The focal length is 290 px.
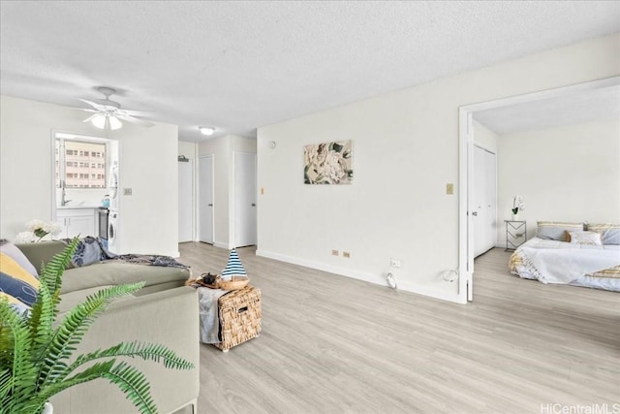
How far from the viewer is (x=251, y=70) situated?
301cm

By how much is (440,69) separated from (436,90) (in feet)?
1.09

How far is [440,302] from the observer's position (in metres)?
3.18

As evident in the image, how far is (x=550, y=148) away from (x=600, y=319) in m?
4.18

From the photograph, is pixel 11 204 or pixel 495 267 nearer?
pixel 11 204

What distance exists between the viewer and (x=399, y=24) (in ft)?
7.31

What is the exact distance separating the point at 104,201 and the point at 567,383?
7.08 m

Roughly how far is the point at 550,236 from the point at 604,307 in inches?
98.0

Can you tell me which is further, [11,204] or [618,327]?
[11,204]

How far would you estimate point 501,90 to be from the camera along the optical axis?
2.91 metres

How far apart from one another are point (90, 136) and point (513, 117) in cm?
675

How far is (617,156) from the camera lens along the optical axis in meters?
5.05

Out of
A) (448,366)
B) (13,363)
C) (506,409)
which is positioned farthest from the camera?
(448,366)

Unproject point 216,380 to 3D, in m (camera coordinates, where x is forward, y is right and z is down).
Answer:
(1.86, -0.59, 1.09)

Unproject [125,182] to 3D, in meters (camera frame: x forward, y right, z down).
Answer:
(4.78, -2.99, -0.39)

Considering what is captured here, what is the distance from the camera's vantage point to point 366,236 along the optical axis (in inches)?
158

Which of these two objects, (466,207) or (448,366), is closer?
(448,366)

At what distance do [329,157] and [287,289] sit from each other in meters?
2.00

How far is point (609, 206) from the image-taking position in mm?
5129

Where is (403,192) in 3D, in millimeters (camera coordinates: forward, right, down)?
(3619, 1148, -178)

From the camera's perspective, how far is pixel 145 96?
3742 mm

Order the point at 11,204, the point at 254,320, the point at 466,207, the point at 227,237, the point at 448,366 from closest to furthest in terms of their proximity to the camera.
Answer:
the point at 448,366, the point at 254,320, the point at 466,207, the point at 11,204, the point at 227,237

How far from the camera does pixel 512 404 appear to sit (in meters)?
1.63
